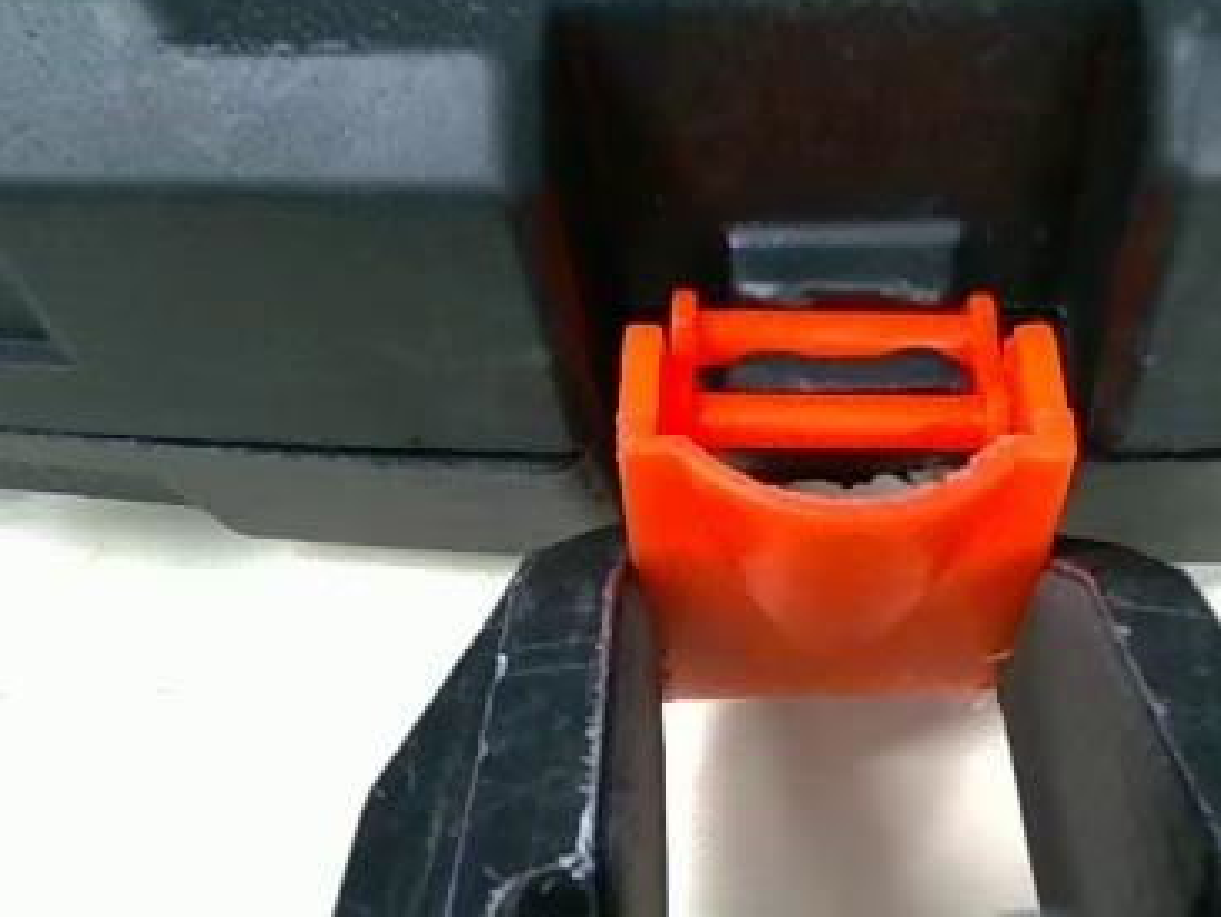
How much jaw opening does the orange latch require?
Approx. 0.030 m.
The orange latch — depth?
Approx. 0.087 m.
